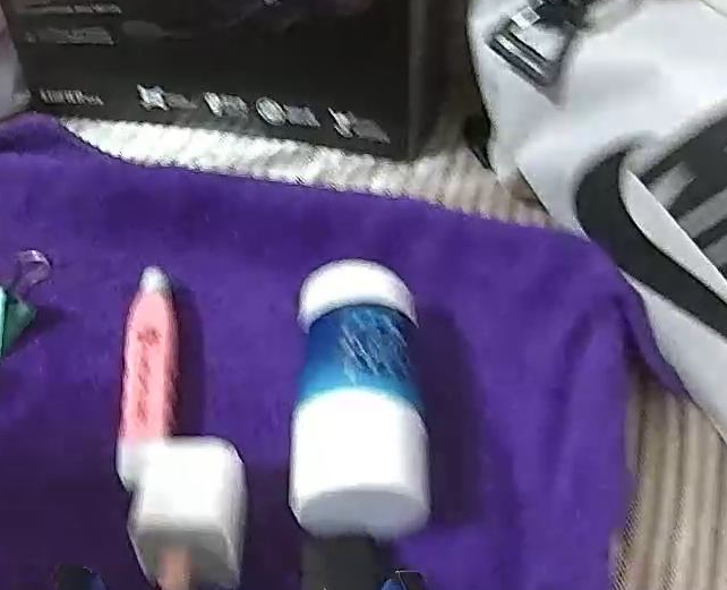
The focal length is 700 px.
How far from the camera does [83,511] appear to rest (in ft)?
0.627

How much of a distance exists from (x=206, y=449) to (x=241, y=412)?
38 millimetres

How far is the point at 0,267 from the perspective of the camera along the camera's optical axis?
262 mm

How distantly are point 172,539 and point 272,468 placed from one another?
0.047m

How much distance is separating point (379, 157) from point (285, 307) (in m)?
0.108

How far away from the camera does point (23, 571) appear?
6.93 inches

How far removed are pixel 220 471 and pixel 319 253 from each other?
0.097m

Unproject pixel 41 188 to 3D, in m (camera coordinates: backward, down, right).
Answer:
(-0.263, -0.047, -0.130)

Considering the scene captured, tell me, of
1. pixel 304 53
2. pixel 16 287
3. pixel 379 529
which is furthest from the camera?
pixel 304 53

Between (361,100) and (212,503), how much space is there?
19.7 cm

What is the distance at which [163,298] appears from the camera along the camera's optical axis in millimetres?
237

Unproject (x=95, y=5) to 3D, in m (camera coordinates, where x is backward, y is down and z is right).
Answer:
(-0.293, -0.142, -0.119)

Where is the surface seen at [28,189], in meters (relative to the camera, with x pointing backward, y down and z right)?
(-0.264, -0.048, -0.136)

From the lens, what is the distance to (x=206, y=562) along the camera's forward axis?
6.47 inches

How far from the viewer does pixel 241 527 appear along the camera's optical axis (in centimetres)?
17.2

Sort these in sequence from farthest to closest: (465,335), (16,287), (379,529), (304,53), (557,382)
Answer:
1. (304,53)
2. (16,287)
3. (465,335)
4. (557,382)
5. (379,529)

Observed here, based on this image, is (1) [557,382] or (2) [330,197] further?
(2) [330,197]

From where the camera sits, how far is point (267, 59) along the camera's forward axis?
0.296 m

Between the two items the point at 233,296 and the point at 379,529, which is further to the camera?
the point at 233,296

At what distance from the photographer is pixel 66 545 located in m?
0.183

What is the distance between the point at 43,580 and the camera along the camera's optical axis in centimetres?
17.4

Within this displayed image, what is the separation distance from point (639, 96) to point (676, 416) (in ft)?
0.353

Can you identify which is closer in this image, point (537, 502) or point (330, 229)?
point (537, 502)
